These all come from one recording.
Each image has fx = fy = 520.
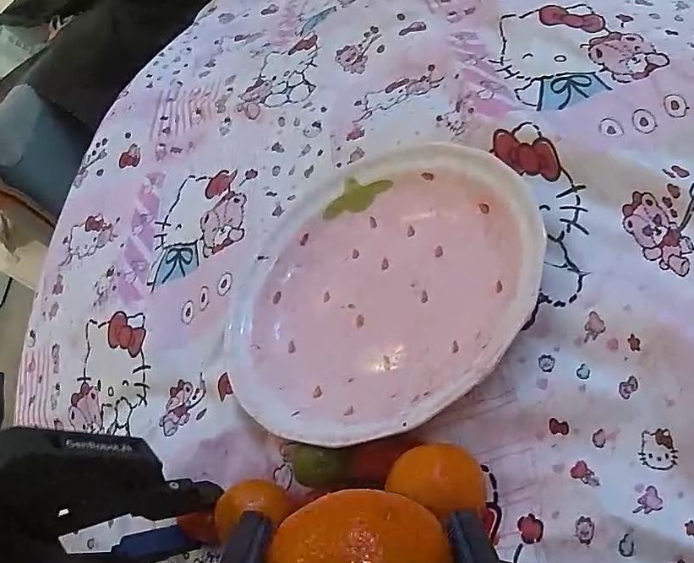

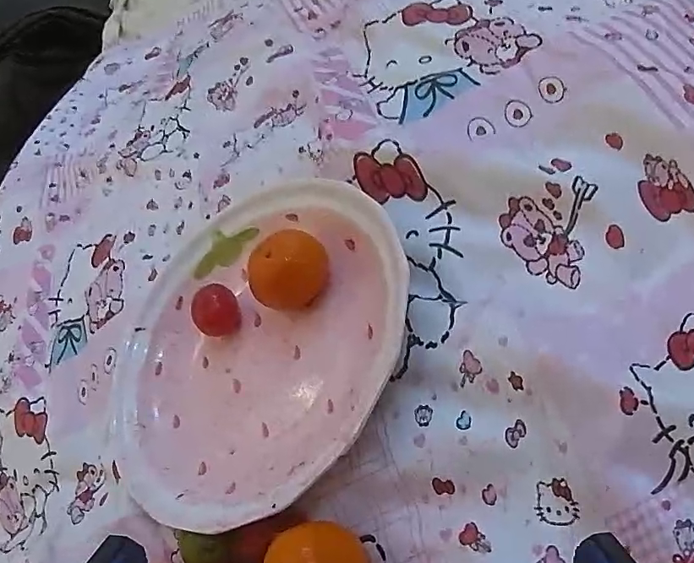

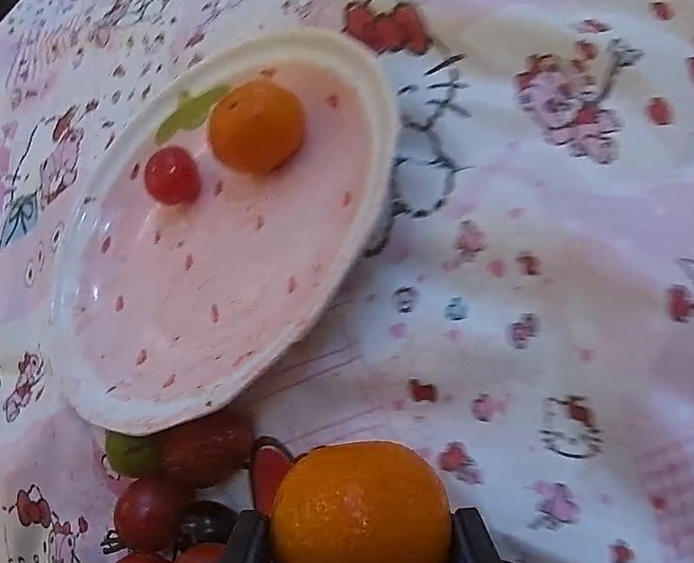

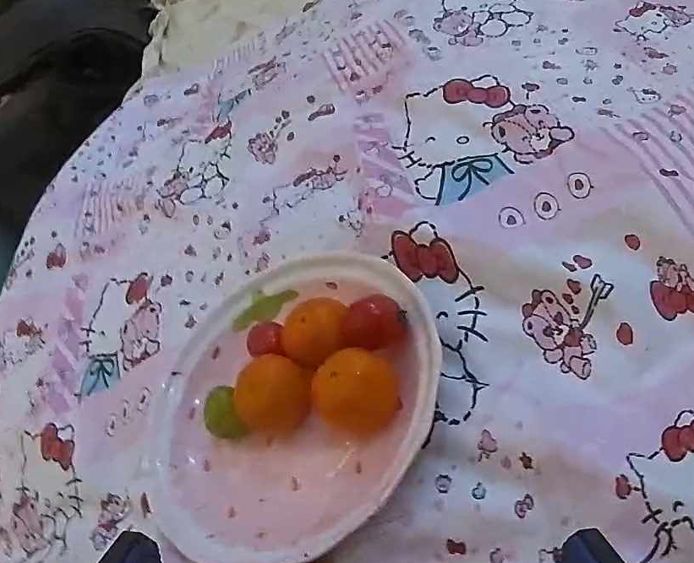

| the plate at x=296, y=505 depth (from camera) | 26 centimeters |
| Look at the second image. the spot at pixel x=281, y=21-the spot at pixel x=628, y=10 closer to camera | the spot at pixel x=628, y=10 |
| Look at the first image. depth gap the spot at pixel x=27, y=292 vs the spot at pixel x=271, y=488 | 197 centimeters |
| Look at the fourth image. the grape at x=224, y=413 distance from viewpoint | 29 centimeters |
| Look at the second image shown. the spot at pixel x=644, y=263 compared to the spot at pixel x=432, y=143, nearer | the spot at pixel x=644, y=263 |
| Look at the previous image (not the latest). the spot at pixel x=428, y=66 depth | 21 centimeters |
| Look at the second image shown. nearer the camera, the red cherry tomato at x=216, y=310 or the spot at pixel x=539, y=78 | the spot at pixel x=539, y=78 |
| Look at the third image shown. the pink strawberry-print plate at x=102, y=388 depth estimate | 21 centimeters |
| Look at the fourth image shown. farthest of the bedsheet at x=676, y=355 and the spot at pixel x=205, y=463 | the spot at pixel x=205, y=463 |
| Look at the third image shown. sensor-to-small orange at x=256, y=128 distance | 21 centimeters |
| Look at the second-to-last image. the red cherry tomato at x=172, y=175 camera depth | 24 centimeters |
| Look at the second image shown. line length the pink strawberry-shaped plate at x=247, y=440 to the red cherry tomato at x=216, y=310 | 8 centimeters |
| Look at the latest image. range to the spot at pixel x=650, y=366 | 20 centimeters |
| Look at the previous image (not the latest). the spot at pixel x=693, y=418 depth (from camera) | 10 centimeters |
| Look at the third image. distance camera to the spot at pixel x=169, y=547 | 17 centimeters |
